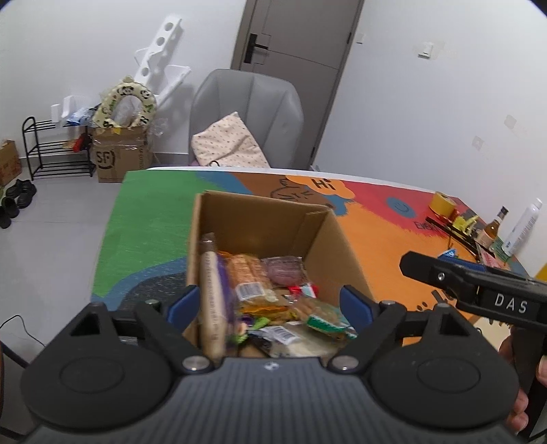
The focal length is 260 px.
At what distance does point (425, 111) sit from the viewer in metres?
1.066

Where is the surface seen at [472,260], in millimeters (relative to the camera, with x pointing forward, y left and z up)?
(500, -518, -81)

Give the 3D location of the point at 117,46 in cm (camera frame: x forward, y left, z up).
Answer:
(117.5, 105.9, 126.3)

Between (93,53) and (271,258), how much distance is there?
1954 millimetres

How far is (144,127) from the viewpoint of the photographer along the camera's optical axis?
1383mm

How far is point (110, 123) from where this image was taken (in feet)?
4.208

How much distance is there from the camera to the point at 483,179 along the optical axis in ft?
2.592

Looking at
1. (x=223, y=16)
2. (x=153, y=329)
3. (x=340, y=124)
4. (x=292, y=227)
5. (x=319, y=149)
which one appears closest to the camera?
(x=153, y=329)

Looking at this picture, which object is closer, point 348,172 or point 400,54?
point 400,54

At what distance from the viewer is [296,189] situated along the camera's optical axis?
54.0 cm

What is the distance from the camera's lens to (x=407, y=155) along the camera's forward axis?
1.230m

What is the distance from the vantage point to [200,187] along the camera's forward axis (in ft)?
1.514

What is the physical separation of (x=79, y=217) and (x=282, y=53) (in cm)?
181.5

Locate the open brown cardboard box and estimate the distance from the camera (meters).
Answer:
[253, 214], 0.291 meters

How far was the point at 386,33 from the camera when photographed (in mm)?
1212

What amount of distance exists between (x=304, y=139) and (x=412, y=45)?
1.249m

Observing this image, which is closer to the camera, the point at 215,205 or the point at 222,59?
the point at 215,205

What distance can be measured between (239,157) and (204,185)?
578 millimetres
